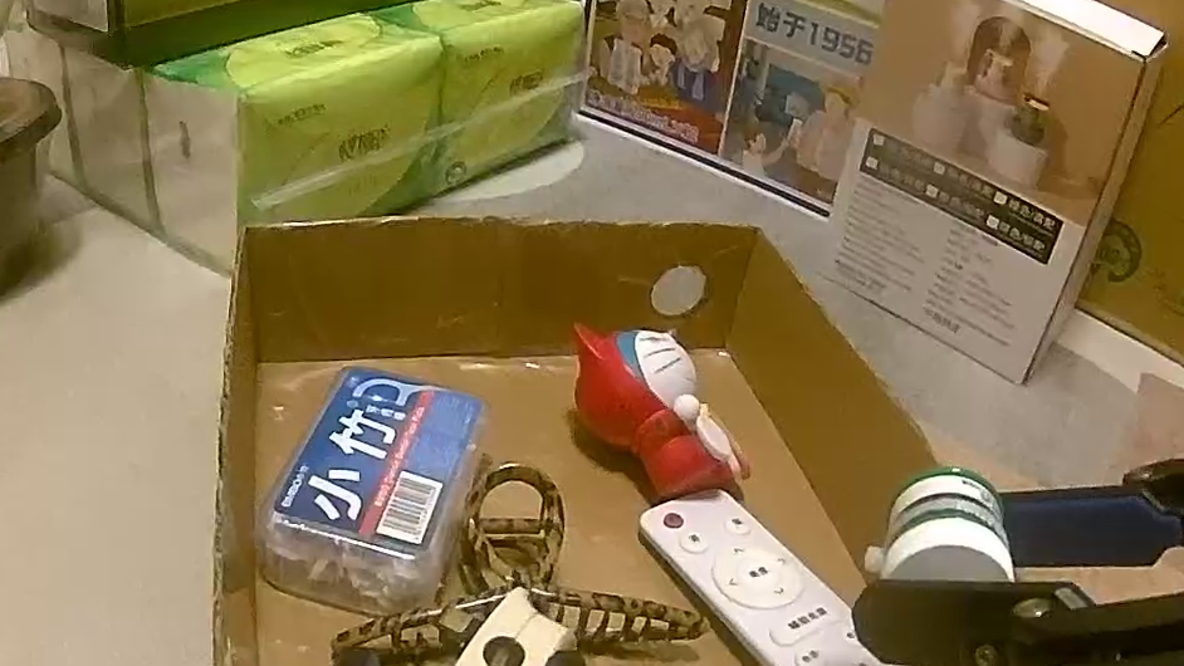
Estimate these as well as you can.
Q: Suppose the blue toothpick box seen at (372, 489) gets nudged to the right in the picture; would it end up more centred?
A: yes
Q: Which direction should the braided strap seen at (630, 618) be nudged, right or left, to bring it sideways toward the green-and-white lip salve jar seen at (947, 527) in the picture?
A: right
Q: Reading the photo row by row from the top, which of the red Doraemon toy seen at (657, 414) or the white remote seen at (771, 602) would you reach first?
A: the red Doraemon toy
